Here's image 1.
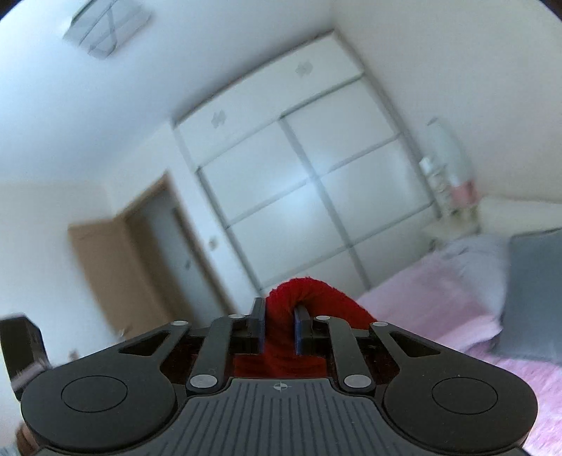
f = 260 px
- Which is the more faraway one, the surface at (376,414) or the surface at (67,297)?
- Between the surface at (67,297) and the surface at (376,414), the one that lies farther from the camera is the surface at (67,297).
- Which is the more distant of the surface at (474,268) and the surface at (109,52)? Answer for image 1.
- Of the surface at (474,268) and the surface at (109,52), the camera is farther from the surface at (109,52).
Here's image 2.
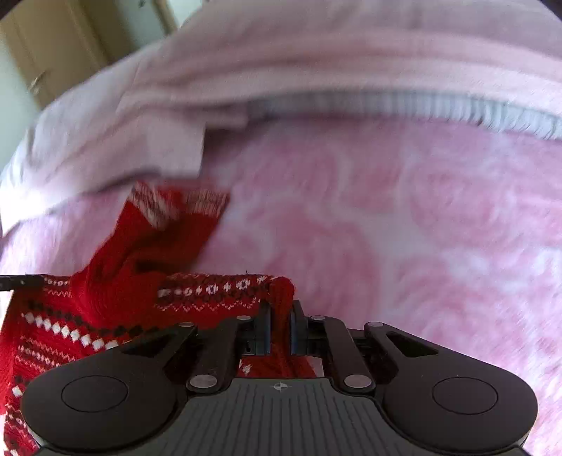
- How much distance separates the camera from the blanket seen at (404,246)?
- In this image, the depth of the blanket seen at (404,246) is roughly 14.7 cm.
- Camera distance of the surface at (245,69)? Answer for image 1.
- The surface at (245,69) has a depth from the camera of 198.7 cm.
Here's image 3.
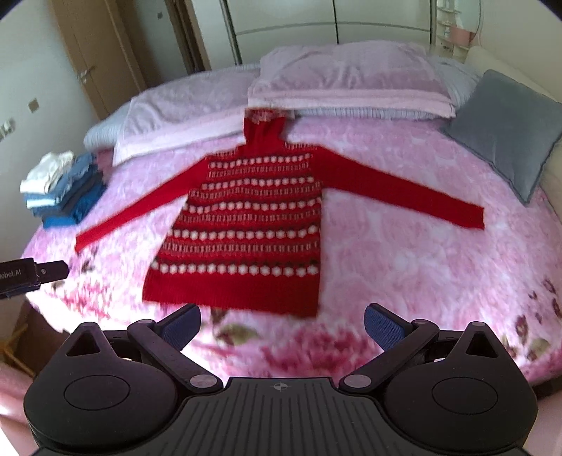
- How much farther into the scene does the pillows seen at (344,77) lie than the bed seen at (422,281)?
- The pillows seen at (344,77) sit deeper in the scene than the bed seen at (422,281), by 29.6 cm.
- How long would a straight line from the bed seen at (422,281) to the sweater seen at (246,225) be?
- The bed seen at (422,281) and the sweater seen at (246,225) are 40.7 cm apart.
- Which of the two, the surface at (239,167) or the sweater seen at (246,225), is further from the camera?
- Between the surface at (239,167) and the sweater seen at (246,225), the greater distance from the camera belongs to the surface at (239,167).
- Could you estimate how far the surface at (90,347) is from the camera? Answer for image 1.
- The camera is separated from the surface at (90,347) by 169.3 cm.
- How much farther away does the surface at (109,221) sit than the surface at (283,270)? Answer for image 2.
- Subtracting the depth of the surface at (283,270) from that of the surface at (109,221) gives 8.5 cm.
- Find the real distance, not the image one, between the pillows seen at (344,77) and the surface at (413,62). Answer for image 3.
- The real-world distance between the pillows seen at (344,77) and the surface at (413,62) is approximately 28.9 cm.
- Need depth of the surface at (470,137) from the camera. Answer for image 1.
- From the lens, the surface at (470,137) is about 107.7 cm away.
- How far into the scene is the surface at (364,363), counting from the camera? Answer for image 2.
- From where the picture was taken, the surface at (364,363) is about 6.6 cm away.
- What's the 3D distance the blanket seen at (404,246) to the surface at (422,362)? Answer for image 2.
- A string stretched from the blanket seen at (404,246) to the surface at (422,362) would measure 9.9 cm.
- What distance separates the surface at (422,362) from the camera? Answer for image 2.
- Judging by eye, the surface at (422,362) is 6.2 cm from the camera.
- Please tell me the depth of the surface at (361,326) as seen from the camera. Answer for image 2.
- The surface at (361,326) lies at roughly 12.9 cm from the camera.
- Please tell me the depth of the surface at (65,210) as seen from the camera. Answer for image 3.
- In camera coordinates, the surface at (65,210) has a depth of 71.5 cm.
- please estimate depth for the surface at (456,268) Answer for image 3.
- The distance from the camera to the surface at (456,268) is 46.8 cm.
